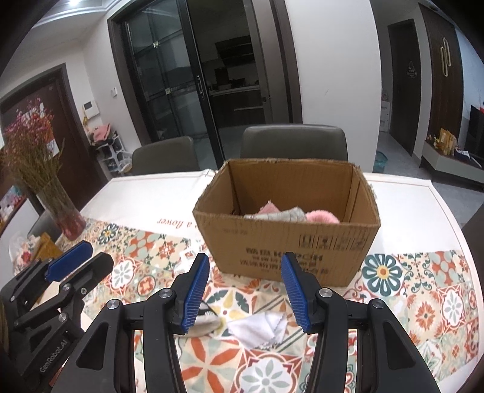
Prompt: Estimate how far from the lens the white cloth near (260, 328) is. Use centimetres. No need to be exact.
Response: Depth: 23 cm.

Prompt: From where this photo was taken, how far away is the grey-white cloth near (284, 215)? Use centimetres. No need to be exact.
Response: Estimated at 24 cm.

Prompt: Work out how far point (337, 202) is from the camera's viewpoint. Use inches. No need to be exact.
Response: Looks like 13 in.

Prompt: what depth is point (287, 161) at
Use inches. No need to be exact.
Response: About 12 in from the camera.

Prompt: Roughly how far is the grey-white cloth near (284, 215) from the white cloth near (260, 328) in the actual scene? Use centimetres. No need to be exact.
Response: 17 cm

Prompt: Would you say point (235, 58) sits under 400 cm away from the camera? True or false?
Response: True.

